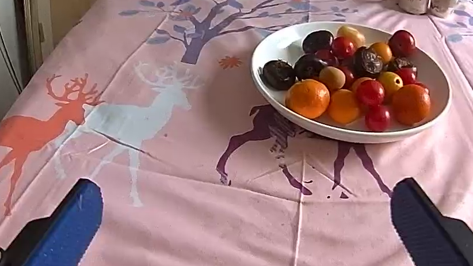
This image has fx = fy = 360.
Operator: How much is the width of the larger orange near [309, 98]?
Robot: About 0.044 metres.
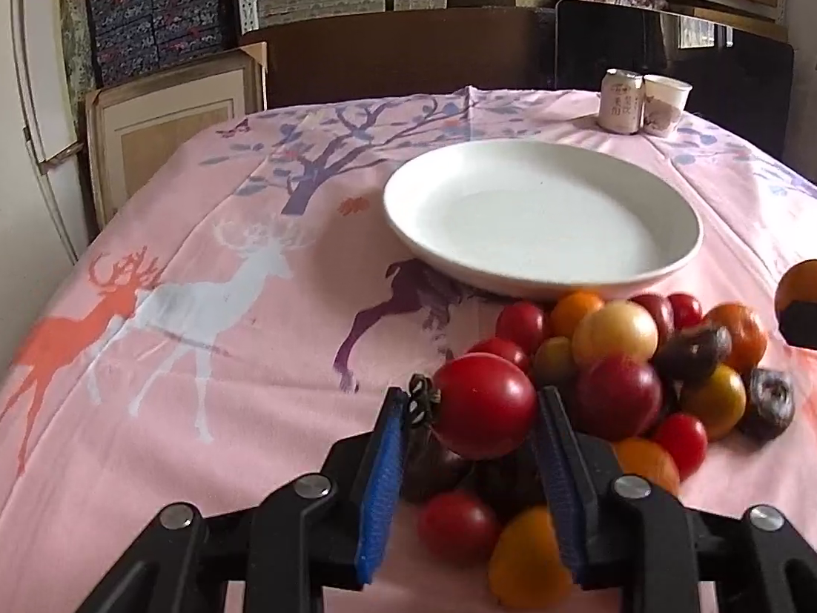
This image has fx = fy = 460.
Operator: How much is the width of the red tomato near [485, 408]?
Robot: About 0.025 metres.
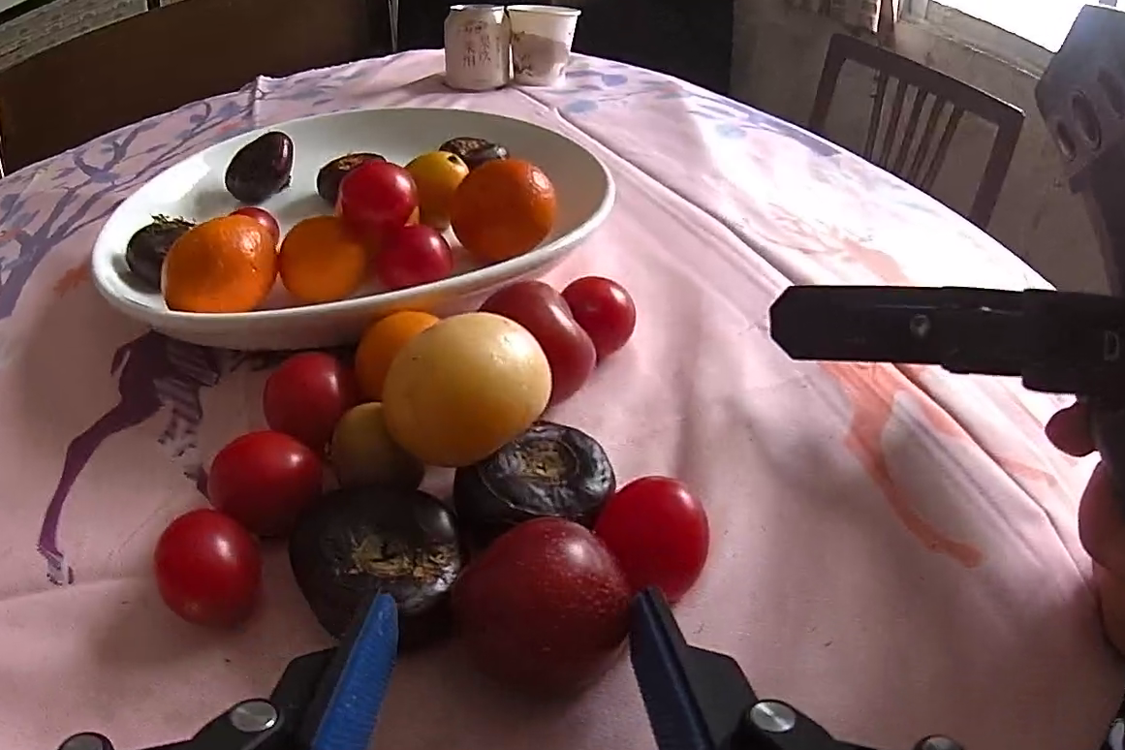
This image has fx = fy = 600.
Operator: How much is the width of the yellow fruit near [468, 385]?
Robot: About 0.042 metres.
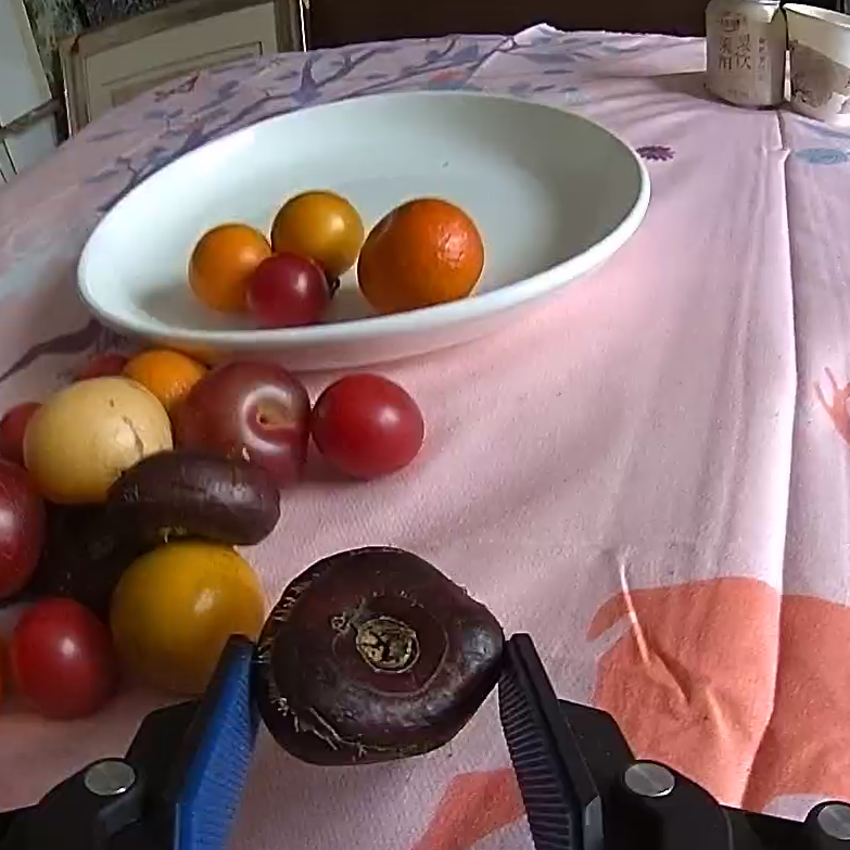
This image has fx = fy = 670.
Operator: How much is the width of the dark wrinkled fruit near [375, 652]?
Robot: About 0.039 metres.
